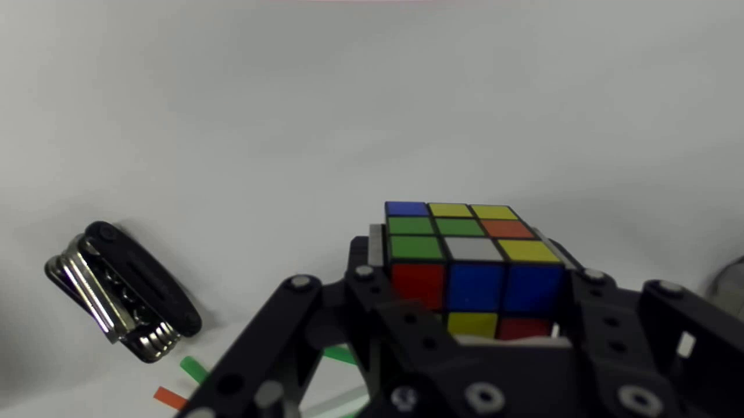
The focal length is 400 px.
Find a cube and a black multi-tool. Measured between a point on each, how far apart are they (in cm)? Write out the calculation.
Cube: at (474, 250), depth ≈ 13.0 cm
Black multi-tool: at (125, 290), depth ≈ 23.4 cm
Offset in the image plane ≈ 18.0 cm
Depth offset = 23.4 - 13.0 = 10.4 cm
Total distance = √(offset in the image plane² + depth offset²) = √(18.0² + 10.4²) = 20.8 cm
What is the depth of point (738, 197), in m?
0.240
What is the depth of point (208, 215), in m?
0.241
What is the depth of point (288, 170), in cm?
23.1
